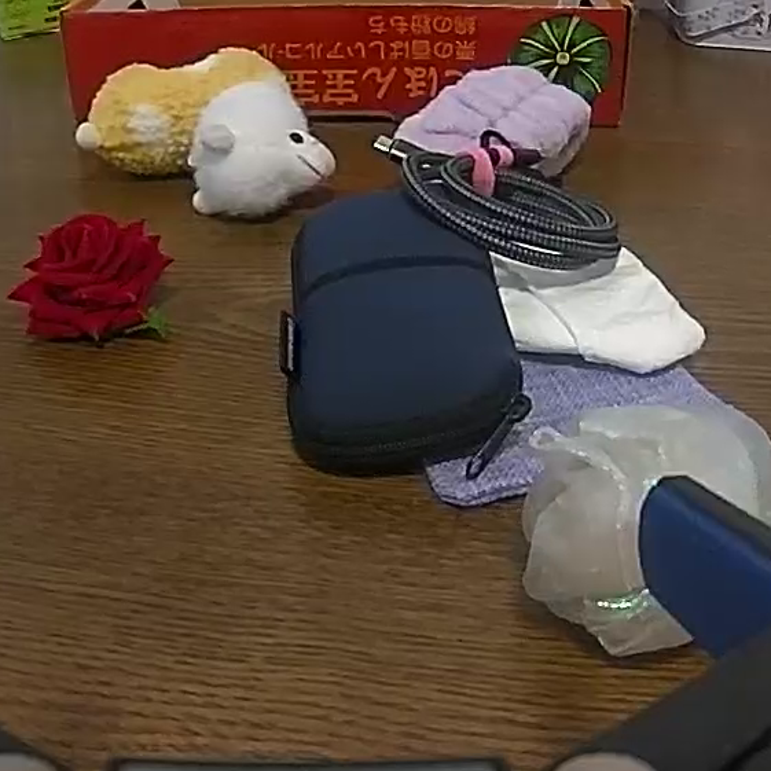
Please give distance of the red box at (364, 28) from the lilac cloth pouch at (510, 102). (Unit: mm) 115 mm
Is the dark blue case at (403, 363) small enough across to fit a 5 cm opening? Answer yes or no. No
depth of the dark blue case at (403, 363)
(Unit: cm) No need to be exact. 30 cm
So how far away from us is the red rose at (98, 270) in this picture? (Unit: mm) 371 mm
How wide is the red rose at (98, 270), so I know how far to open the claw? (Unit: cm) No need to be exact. 5 cm
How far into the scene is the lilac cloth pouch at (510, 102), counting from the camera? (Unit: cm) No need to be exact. 48 cm
